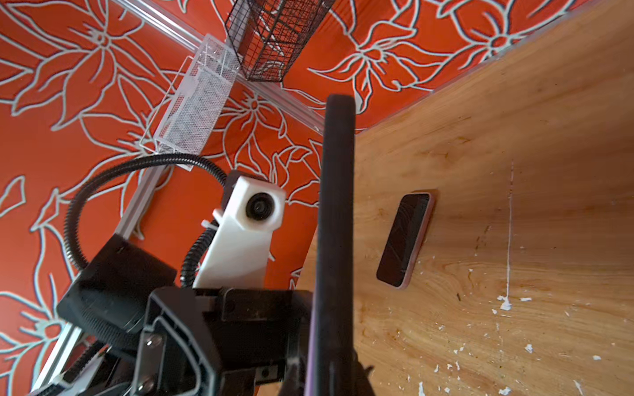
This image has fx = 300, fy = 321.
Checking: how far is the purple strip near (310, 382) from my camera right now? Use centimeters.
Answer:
6.8 centimeters.
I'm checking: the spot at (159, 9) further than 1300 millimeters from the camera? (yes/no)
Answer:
No.
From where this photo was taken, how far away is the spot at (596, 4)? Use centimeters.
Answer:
36.1 centimeters.
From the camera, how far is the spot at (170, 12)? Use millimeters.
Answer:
747 millimeters.
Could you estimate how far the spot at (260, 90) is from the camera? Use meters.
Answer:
0.858 meters.
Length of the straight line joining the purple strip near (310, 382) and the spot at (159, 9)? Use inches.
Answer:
35.7 inches.
